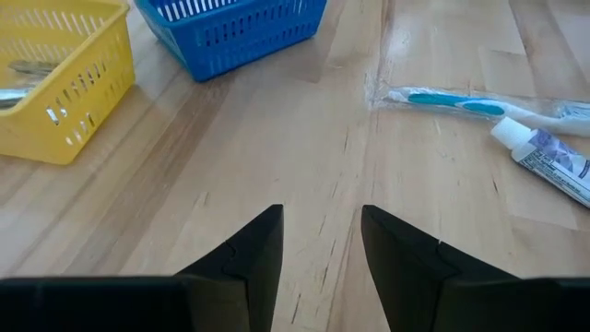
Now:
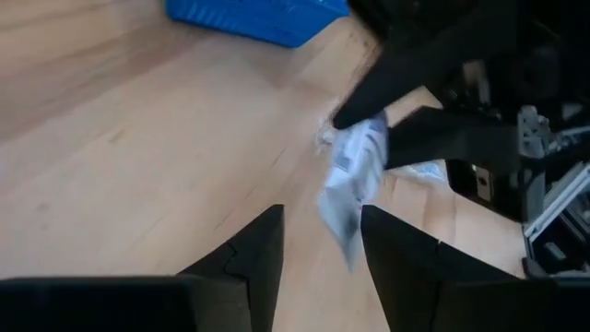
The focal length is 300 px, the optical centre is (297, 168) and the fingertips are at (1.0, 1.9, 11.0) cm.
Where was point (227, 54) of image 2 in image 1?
[258, 81]
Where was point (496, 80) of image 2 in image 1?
out of view
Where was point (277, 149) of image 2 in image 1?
[341, 135]
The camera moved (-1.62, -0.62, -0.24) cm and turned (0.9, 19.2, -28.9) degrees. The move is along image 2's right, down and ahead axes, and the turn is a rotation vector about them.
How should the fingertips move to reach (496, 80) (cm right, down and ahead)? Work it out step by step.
Match in image 1: out of view, so can't triangulate
Estimated depth: about 14.6 cm
Right of the camera: about 9.8 cm
Down from the camera: about -4.4 cm
From the fingertips = (right, down, depth) - fingertips = (9.8, -4.4, 14.6) - (1.0, 1.9, 11.0) = (8.8, -6.3, 3.6) cm
Would the fingertips close on that exact spot? no
